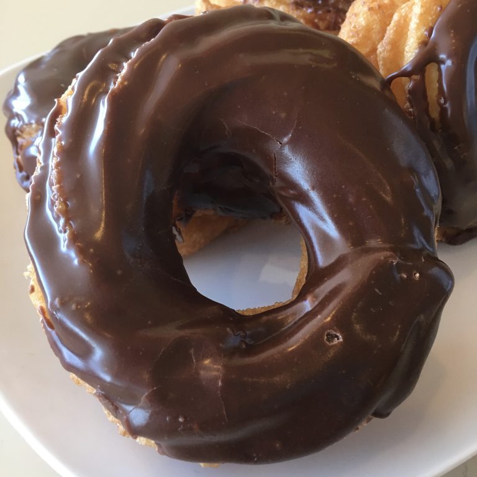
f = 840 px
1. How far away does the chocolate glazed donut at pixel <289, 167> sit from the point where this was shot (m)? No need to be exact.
0.17 m
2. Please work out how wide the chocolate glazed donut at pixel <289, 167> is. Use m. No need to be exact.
0.09 m
